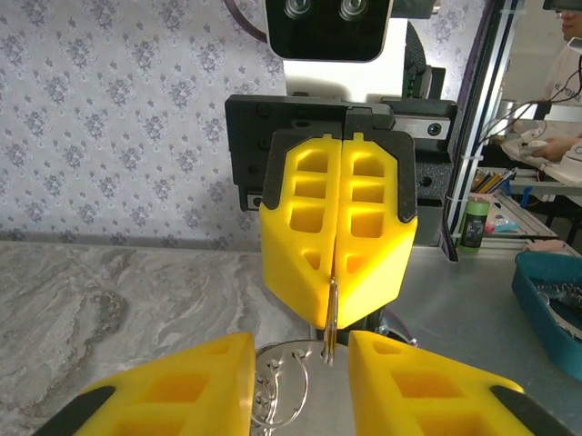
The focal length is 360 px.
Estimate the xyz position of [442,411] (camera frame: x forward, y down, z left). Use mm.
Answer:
(58, 32, -24)

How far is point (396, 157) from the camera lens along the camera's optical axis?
12.5 cm

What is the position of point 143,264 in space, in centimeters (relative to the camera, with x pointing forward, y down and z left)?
(67.2, 8.7, 28.8)

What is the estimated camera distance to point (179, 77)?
648 mm

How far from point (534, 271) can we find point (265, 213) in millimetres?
684

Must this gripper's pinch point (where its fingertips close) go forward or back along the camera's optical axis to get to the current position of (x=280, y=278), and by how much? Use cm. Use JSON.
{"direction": "forward", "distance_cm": 2.0}

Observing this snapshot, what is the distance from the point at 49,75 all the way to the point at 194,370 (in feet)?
2.557

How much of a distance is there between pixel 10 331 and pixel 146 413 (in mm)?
615

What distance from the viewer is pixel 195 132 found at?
27.32 inches

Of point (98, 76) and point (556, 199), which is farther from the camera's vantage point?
point (556, 199)

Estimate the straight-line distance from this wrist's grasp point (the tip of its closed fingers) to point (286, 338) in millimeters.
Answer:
457

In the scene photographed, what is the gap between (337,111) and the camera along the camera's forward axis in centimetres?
14.5

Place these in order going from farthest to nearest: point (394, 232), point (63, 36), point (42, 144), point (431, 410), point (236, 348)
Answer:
point (42, 144), point (63, 36), point (394, 232), point (236, 348), point (431, 410)

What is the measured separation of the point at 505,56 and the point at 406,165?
0.612m

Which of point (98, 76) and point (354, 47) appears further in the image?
point (98, 76)

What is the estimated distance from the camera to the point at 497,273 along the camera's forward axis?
2.251ft

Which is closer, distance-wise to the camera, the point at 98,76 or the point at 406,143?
the point at 406,143

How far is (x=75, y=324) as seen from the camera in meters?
0.531

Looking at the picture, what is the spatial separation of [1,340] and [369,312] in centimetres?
60.2

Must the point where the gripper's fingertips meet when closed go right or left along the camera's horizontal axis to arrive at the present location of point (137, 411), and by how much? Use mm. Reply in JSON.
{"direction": "left", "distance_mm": 28}

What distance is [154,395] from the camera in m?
0.067

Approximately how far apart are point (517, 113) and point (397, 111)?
1.988ft

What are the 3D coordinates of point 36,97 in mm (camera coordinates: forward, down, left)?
(667, -229, 489)

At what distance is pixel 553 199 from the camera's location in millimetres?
1119

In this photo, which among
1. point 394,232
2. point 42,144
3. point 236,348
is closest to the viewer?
point 236,348

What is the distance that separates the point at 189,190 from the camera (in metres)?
0.750

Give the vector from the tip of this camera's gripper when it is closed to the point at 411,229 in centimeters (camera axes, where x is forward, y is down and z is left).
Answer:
(1.5, -3.2, -3.4)
